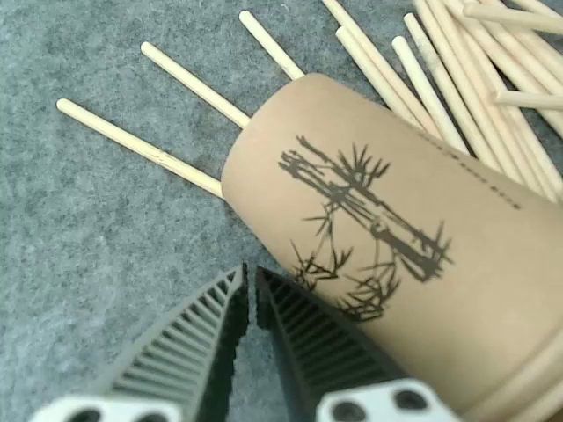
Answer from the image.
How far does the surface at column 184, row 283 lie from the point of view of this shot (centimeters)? approximately 15.3 cm
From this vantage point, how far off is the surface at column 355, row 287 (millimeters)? approximately 99 mm
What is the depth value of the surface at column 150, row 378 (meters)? approximately 0.083 m
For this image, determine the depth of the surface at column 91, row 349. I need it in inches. approximately 5.7 in
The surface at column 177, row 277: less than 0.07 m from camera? no
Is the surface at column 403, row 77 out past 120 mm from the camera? yes
